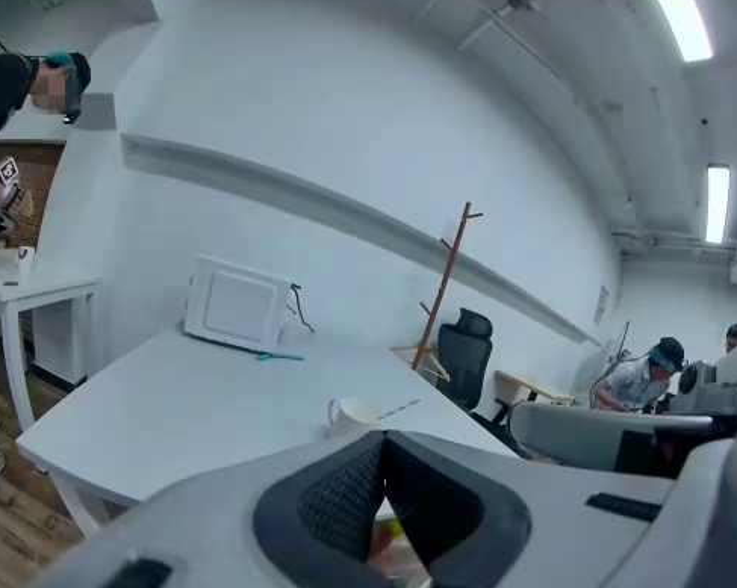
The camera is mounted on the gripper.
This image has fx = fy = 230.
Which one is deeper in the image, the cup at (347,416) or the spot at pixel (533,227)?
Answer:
spot at pixel (533,227)
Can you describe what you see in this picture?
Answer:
A wide-angle view over a dark gripper shows a white table in a white-walled room, with people wearing caps working off to the sides.
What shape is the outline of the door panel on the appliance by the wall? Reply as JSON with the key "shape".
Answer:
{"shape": "rounded rectangle"}
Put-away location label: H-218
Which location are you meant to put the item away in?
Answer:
The item should go to location H-218.
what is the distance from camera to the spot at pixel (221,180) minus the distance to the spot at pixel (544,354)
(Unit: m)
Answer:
-0.98
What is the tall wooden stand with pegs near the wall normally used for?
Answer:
Hanging coats and hats
